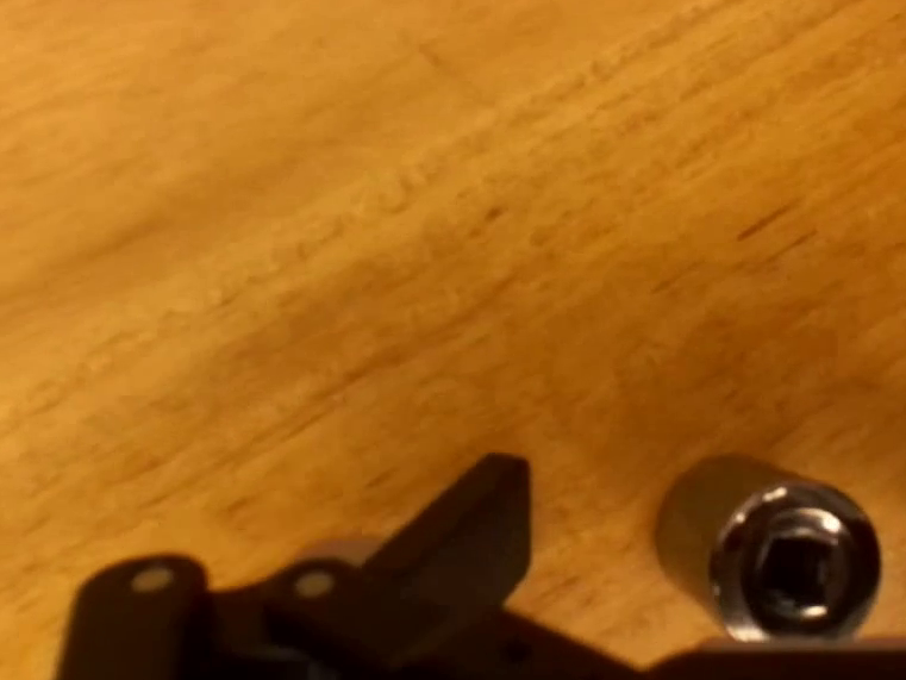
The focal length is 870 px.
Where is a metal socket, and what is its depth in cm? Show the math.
Position in the image: (761, 543)
Edges: (658, 517), (875, 595)
Apparent size = sqrt((875 - 658)^2 + (595 - 517)^2) = 231 px
True size ≈ 3.4 cm
Depth = focal length * true size / apparent size = 870 * 3.4 / 231 = 12.8 cm
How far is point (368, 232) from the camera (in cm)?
13.5
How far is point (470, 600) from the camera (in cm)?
9.3
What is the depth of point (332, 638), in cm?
10.1
